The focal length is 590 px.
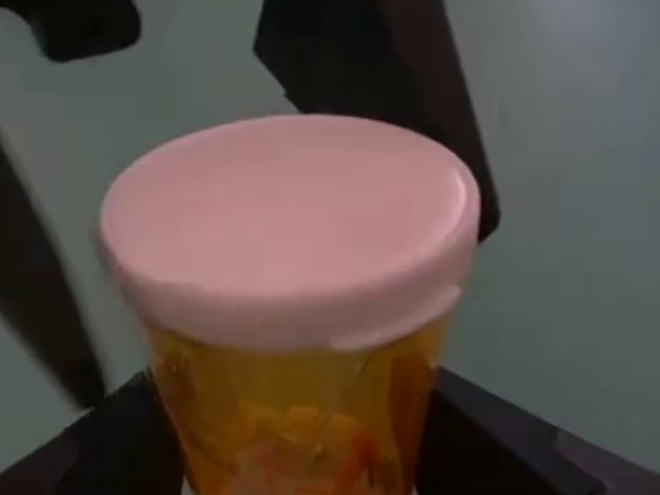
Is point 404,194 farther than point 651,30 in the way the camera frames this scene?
No

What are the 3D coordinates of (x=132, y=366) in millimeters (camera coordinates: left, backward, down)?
(71, -203, 43)

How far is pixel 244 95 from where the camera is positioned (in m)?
0.316

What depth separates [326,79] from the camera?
0.111 meters

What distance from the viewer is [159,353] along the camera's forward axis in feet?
0.232

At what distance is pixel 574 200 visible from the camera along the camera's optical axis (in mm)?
223

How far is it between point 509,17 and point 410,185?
0.892 feet

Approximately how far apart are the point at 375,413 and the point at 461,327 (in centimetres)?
12.5

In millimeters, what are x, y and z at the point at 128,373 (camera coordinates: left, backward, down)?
(71, -201, 45)

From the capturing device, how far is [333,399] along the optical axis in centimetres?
7.0

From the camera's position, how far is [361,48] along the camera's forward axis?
0.339 feet

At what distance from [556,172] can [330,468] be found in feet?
0.612

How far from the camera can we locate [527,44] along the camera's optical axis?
29.6cm

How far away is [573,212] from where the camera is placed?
0.718ft

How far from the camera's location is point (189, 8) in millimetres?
410

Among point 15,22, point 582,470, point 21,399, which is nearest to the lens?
point 582,470

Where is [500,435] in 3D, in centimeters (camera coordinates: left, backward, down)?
(-2.1, -7.6, 2.3)

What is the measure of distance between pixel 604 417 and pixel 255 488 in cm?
12.2

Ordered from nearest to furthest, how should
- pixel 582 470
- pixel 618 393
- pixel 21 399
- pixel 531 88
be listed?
pixel 582 470 < pixel 618 393 < pixel 21 399 < pixel 531 88

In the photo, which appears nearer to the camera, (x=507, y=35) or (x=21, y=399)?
(x=21, y=399)

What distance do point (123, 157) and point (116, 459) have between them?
260mm

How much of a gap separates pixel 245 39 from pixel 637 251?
0.249 metres

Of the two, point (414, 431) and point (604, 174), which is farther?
point (604, 174)
